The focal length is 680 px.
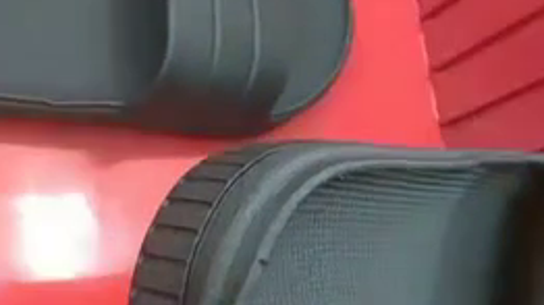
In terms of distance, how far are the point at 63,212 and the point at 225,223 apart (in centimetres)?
19.0

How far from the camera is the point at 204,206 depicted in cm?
12.0

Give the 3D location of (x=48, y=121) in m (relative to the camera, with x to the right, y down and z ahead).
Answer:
(-0.099, -0.014, 0.290)

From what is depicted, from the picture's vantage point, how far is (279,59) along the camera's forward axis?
303mm

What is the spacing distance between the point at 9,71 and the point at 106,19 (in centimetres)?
4.9

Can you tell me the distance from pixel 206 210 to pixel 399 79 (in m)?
0.30

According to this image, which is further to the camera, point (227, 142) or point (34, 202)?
point (227, 142)

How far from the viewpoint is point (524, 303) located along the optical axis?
0.629 feet

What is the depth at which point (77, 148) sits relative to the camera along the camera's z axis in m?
0.29

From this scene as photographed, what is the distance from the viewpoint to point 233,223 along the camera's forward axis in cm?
11.0

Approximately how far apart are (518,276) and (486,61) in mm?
211

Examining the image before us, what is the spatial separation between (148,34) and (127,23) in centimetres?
1.4

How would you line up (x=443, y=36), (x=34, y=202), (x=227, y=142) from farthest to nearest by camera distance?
1. (x=443, y=36)
2. (x=227, y=142)
3. (x=34, y=202)

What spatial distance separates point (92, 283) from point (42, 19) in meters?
0.11

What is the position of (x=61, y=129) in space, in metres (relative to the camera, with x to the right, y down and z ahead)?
(-0.094, -0.011, 0.292)

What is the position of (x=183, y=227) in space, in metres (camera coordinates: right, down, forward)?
(-0.016, 0.013, 0.120)

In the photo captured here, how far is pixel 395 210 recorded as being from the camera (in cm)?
16.7

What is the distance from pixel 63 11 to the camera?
27.7 centimetres

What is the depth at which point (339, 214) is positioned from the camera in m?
0.16

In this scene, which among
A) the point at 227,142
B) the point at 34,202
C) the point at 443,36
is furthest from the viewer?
the point at 443,36

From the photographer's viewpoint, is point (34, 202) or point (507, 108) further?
point (507, 108)

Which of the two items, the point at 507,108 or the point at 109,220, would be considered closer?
the point at 109,220

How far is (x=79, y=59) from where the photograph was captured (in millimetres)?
275
